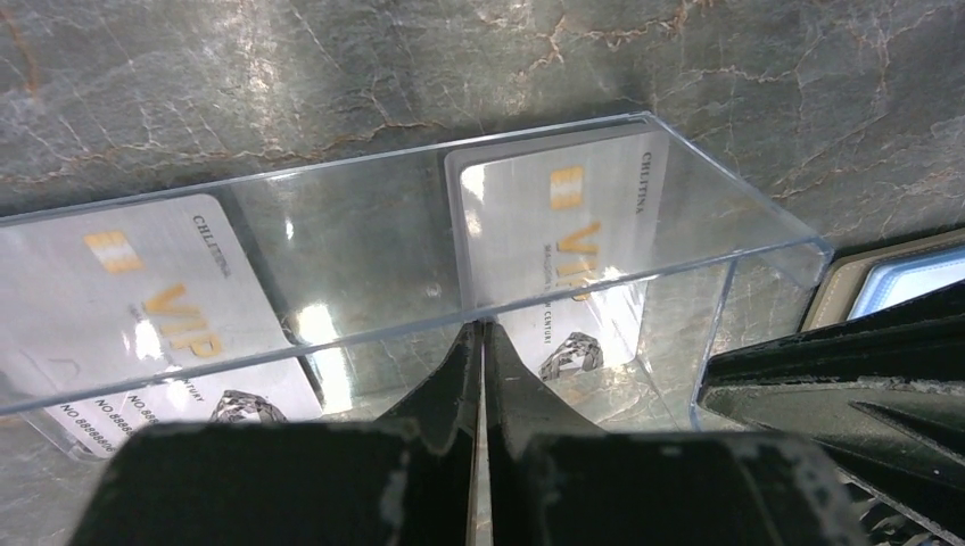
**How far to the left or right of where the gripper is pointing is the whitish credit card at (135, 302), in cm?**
9.0 cm left

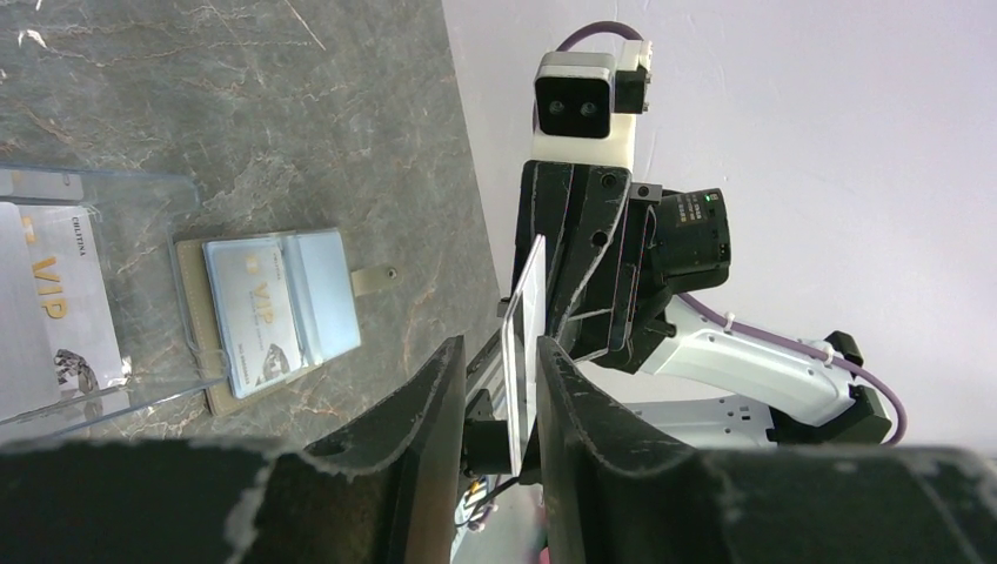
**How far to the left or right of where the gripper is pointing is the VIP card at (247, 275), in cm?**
16.1 cm left

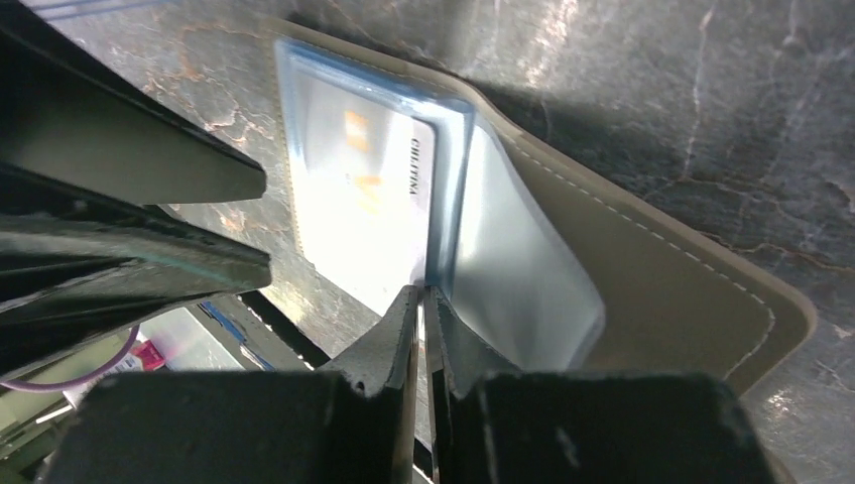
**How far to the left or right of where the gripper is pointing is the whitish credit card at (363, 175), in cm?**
1.8 cm left

